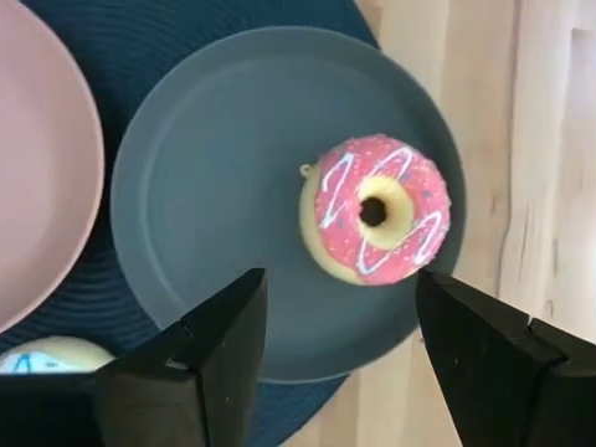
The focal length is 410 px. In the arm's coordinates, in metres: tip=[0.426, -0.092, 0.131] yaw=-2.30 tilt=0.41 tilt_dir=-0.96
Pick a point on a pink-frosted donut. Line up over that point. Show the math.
Pink-frosted donut: at (373, 196)
Going straight down, the gripper lands at: (308, 264)
Error right in the image ≈ 0.033 m
Error up in the image ≈ 0.039 m
Image right, in the arm's axes = (cos(yaw), sin(yaw)) = (cos(-2.30), sin(-2.30)) = (-0.666, -0.746)
Image up, in the arm's axes = (-sin(yaw), cos(yaw)) = (0.746, -0.666)
Move = error right × image right + error up × image up = 0.033 × (-0.666, -0.746) + 0.039 × (0.746, -0.666) = (0.007, -0.051) m
Goal = tip + move = (0.426, -0.092) + (0.007, -0.051) = (0.433, -0.143) m
Distance to move = √(0.007² + (-0.051)²) = 0.051 m
Lined up before moving (within 0.02 m)? 0.051 ≥ 0.02, so no
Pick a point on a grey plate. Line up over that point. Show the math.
Grey plate: at (284, 91)
Going straight down, the gripper lands at: (308, 264)
Error right in the image ≈ -0.016 m
Error up in the image ≈ 0.101 m
Image right, in the arm's axes = (cos(yaw), sin(yaw)) = (cos(-2.30), sin(-2.30)) = (-0.666, -0.746)
Image up, in the arm's axes = (-sin(yaw), cos(yaw)) = (0.746, -0.666)
Move = error right × image right + error up × image up = -0.016 × (-0.666, -0.746) + 0.101 × (0.746, -0.666) = (0.086, -0.055) m
Goal = tip + move = (0.426, -0.092) + (0.086, -0.055) = (0.512, -0.147) m
Distance to move = √(0.086² + (-0.055)²) = 0.102 m
Lined up before moving (within 0.02 m)? 0.102 ≥ 0.02, so no
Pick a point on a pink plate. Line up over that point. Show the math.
Pink plate: at (9, 130)
Going straight down, the gripper lands at: (308, 264)
Error right in the image ≈ -0.164 m
Error up in the image ≈ 0.073 m
Image right, in the arm's axes = (cos(yaw), sin(yaw)) = (cos(-2.30), sin(-2.30)) = (-0.666, -0.746)
Image up, in the arm's axes = (-sin(yaw), cos(yaw)) = (0.746, -0.666)
Move = error right × image right + error up × image up = -0.164 × (-0.666, -0.746) + 0.073 × (0.746, -0.666) = (0.164, 0.074) m
Goal = tip + move = (0.426, -0.092) + (0.164, 0.074) = (0.590, -0.018) m
Distance to move = √(0.164² + 0.074²) = 0.180 m
Lined up before moving (within 0.02 m)? 0.180 ≥ 0.02, so no
